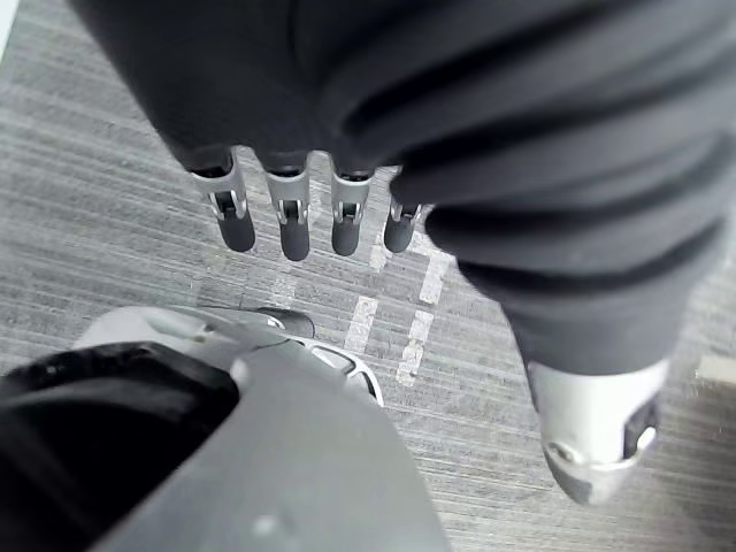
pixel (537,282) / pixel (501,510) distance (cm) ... 85.2
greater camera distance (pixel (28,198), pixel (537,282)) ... pixel (28,198)
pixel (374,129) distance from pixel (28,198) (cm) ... 74.3
